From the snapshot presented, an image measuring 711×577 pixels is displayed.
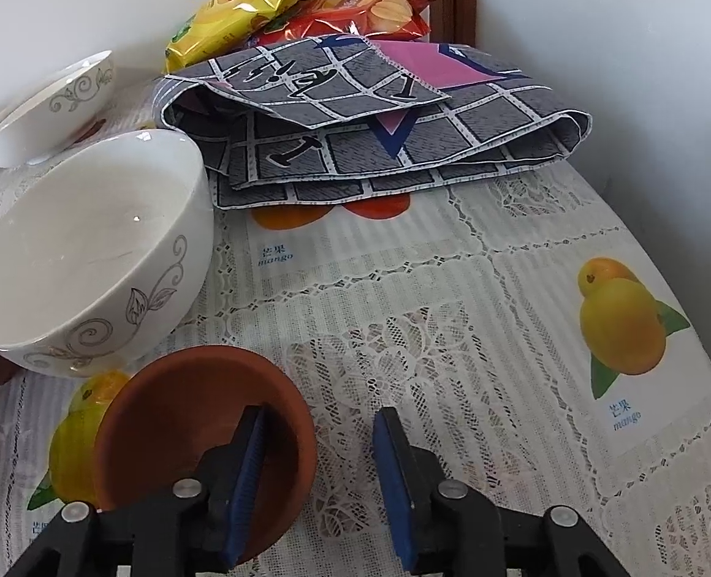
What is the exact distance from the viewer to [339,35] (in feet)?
0.821

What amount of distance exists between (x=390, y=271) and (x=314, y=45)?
199mm

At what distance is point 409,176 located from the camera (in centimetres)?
19.6

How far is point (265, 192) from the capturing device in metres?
0.183

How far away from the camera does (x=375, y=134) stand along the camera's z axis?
0.203 metres

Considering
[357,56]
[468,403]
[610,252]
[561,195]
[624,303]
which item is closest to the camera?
[468,403]

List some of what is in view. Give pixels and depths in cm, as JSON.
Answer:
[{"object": "folded grey cloth", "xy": [374, 120], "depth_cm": 20.9}]

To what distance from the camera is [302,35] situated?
31.0 cm

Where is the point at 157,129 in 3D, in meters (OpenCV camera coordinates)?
(-0.090, -0.077, 0.149)

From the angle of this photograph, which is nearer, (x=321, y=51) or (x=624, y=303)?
(x=624, y=303)

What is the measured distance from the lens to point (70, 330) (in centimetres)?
8.7

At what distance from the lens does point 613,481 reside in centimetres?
10.5

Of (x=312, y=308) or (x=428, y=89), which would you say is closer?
(x=312, y=308)

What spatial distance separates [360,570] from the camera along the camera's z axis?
0.095 meters

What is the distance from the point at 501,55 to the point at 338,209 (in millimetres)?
407

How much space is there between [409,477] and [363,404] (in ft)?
0.183

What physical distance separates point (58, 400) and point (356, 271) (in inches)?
6.12

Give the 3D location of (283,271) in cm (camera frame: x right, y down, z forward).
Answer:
(-3.3, -0.8, 17.1)
